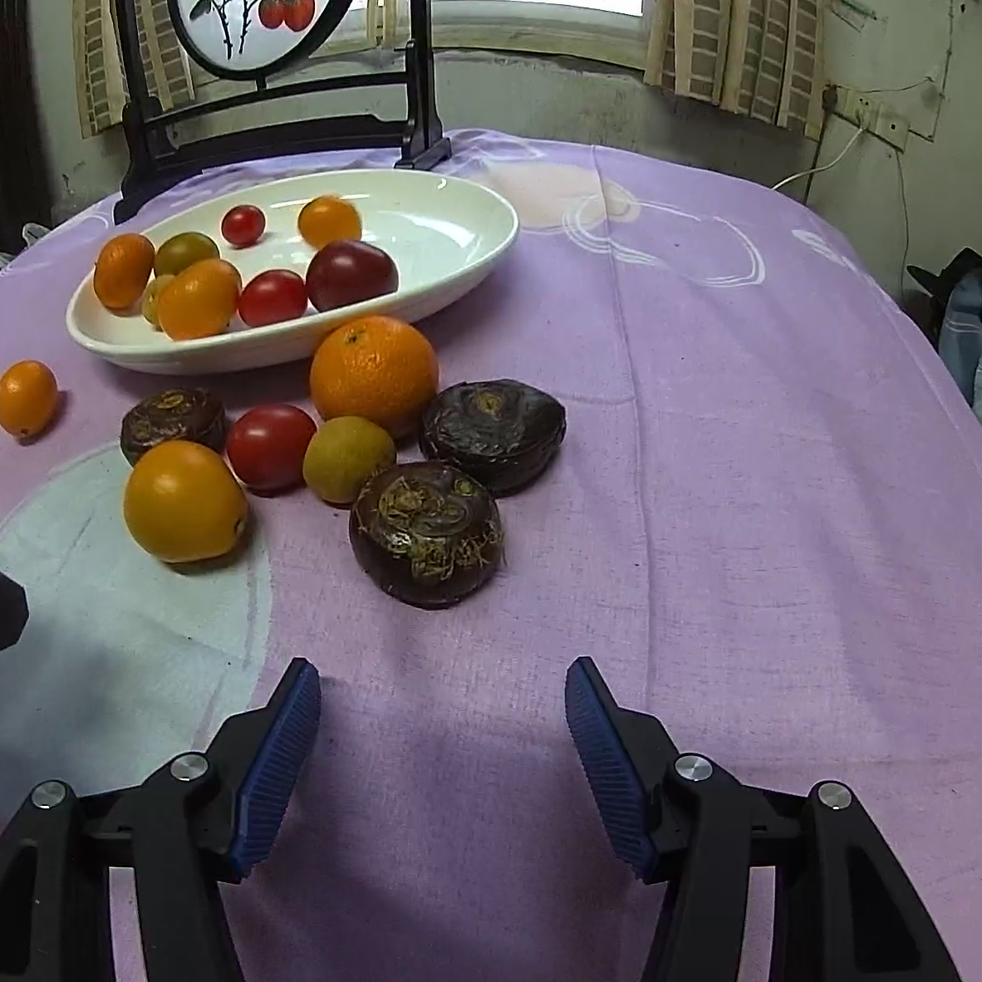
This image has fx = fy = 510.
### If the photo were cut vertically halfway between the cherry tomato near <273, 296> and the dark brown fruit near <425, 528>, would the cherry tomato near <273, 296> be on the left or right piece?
left

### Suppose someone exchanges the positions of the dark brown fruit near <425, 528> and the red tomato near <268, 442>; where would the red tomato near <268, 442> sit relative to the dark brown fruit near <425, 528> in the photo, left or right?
right

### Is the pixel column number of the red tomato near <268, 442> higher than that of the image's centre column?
no

